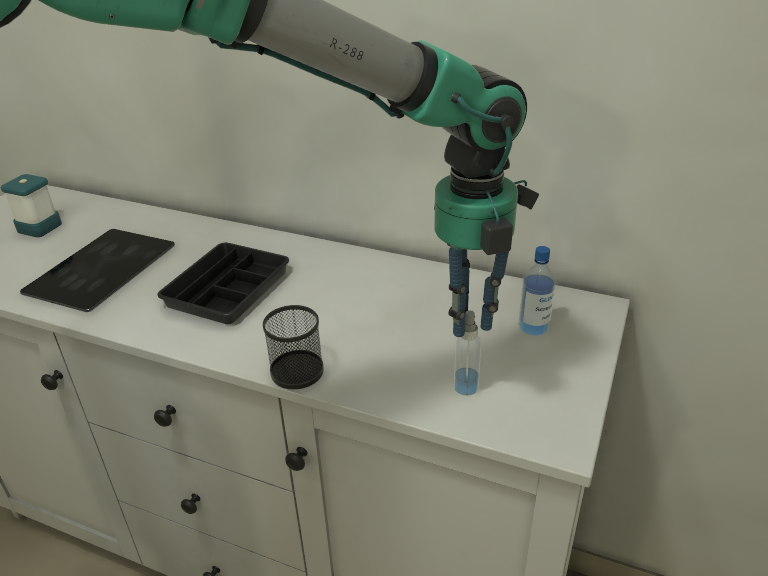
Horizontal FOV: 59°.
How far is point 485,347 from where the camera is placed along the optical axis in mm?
1089

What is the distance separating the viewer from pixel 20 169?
166.0 cm

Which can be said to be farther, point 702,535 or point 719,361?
point 702,535

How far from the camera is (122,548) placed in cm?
159.6

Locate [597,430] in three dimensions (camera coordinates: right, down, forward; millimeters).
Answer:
(293, 195, 936)

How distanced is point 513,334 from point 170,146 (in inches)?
32.25

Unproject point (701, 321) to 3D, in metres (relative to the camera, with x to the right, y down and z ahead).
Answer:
(0.543, 0.057, 1.167)

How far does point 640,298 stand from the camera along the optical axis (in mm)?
1189

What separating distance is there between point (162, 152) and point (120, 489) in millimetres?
716

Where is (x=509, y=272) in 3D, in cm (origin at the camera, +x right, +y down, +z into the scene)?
(23.3, -2.9, 126.6)

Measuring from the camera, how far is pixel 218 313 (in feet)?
3.723

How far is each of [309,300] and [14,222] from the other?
69.2 centimetres

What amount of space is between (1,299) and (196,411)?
42.6 centimetres

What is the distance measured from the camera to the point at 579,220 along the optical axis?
45.50 inches

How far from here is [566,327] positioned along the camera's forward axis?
112.5 centimetres

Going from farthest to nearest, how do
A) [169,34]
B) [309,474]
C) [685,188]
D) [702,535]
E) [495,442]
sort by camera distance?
[702,535]
[169,34]
[309,474]
[685,188]
[495,442]

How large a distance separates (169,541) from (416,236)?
0.852 metres

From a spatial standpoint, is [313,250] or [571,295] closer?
[571,295]

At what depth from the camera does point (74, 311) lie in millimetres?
1201

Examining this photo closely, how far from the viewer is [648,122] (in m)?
1.027

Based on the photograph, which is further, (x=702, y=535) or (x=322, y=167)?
(x=702, y=535)

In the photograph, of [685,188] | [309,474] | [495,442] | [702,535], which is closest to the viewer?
[495,442]

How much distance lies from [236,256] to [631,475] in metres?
0.921
